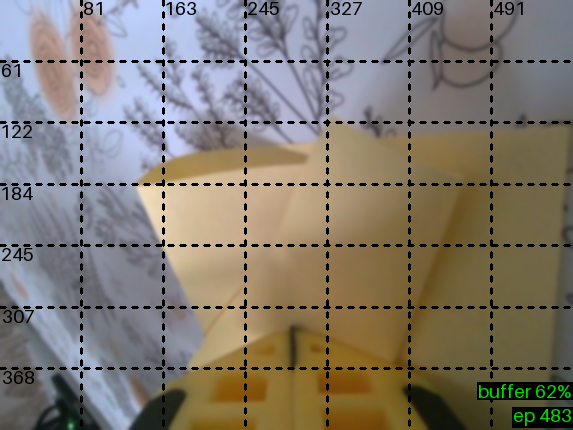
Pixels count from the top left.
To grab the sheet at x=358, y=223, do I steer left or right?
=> right
